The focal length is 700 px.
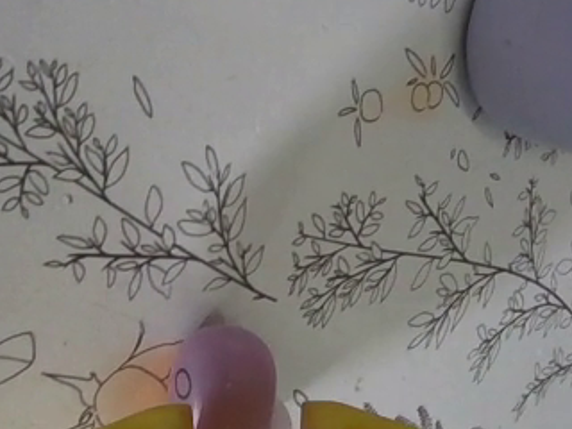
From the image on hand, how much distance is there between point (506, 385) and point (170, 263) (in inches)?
4.34

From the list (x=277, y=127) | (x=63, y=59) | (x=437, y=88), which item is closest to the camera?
(x=63, y=59)

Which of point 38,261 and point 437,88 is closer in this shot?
point 38,261

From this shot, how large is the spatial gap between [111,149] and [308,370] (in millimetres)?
58

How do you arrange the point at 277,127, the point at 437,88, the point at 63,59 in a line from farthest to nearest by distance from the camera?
the point at 437,88, the point at 277,127, the point at 63,59

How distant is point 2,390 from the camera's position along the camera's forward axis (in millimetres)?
87

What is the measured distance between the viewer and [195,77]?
9.3cm

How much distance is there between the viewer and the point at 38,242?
0.278 feet

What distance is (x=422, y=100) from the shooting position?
0.416ft

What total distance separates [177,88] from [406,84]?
0.155ft

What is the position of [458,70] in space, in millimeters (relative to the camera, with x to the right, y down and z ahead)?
(32, -27, 131)

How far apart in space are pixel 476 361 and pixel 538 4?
8.4cm

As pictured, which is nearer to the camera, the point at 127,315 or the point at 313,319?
the point at 127,315

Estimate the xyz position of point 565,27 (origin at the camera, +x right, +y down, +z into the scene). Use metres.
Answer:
(0.044, -0.030, 0.111)

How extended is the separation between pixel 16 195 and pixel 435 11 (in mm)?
79

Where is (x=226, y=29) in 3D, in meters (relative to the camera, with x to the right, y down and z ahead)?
(-0.008, -0.025, 0.094)

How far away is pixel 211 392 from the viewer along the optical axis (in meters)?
0.098

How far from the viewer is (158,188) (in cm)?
9.4

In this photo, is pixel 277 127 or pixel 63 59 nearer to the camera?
pixel 63 59

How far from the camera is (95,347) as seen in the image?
95mm

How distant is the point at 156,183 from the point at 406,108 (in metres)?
0.051

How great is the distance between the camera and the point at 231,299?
0.109 meters

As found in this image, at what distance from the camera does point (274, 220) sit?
11.0 cm
